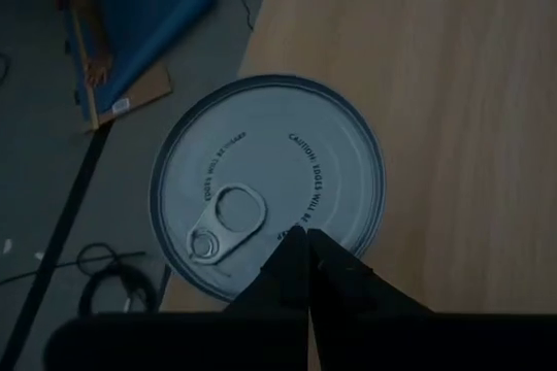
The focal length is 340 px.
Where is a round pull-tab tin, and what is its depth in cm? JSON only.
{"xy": [273, 137], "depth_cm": 12.2}
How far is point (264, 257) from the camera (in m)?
0.114
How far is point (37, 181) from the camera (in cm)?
141.8
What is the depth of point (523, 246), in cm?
11.2
